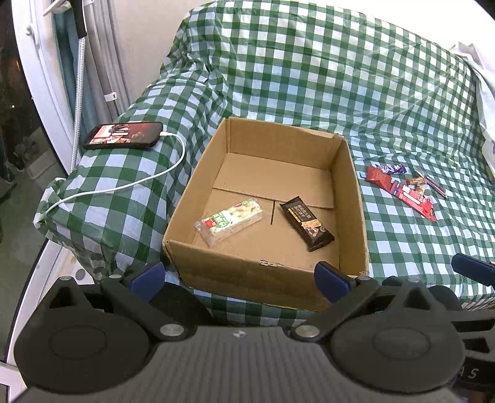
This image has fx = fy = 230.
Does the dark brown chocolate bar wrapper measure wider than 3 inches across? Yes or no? no
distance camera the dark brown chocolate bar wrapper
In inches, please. 16.2 inches from the camera.
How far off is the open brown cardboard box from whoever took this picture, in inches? It's 11.7 inches away.
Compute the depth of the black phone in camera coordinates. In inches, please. 14.9 inches from the camera.
